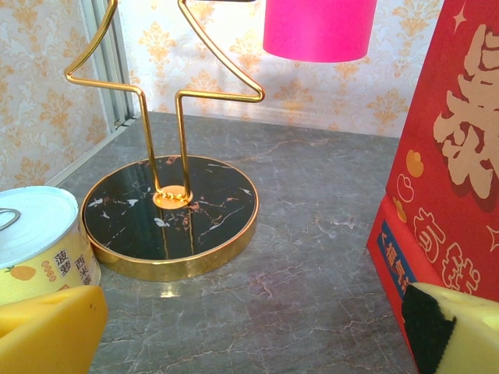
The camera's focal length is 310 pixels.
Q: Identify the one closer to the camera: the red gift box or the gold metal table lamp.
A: red gift box
